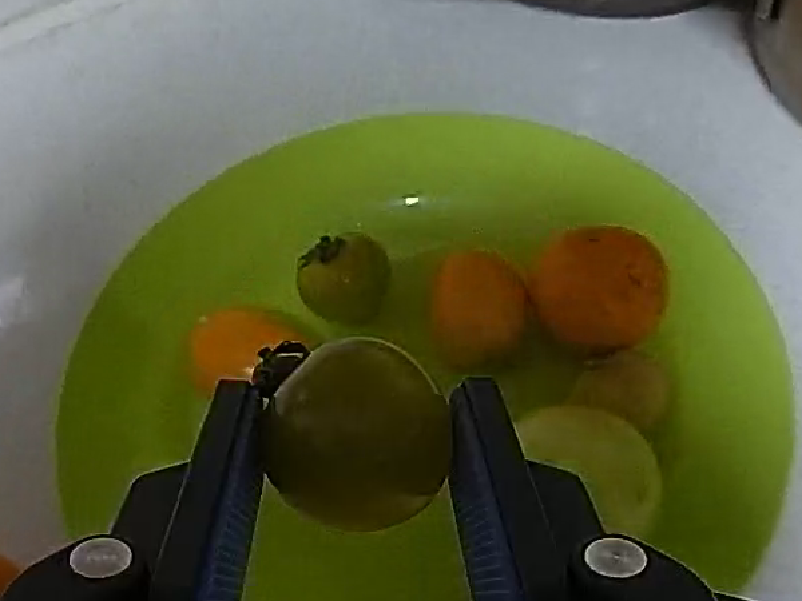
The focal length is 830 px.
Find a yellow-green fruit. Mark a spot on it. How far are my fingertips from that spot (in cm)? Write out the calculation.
Where the fingertips would meet: at (362, 405), depth ≈ 12.9 cm
Yellow-green fruit: at (354, 433), depth ≈ 10.7 cm
Forward = object depth − fingertip depth = 10.7 − 12.9 = -2.2 cm
Right of the fingertips ≈ -0.1 cm
Down from the fingertips ≈ -0.2 cm
Distance = √(forward² + right² + down²) = √((-2.2)² + (-0.1)² + (-0.2)²) = 2.2 cm
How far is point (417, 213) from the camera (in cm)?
28.9
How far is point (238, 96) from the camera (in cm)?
35.8
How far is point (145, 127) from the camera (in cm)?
35.1
